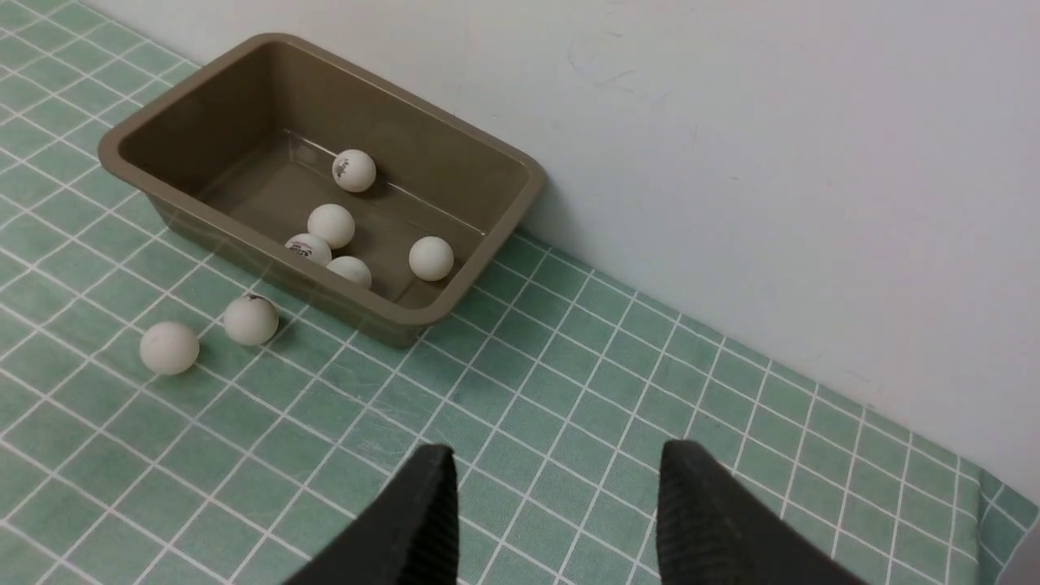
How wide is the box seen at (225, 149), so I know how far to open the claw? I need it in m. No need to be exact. 0.21 meters.
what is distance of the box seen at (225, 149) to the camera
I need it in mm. 679 millimeters.
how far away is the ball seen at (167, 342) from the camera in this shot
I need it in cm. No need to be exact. 53 centimeters.
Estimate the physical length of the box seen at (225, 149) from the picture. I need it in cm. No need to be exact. 30 centimeters.
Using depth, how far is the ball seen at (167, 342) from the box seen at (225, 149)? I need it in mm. 225 millimeters.
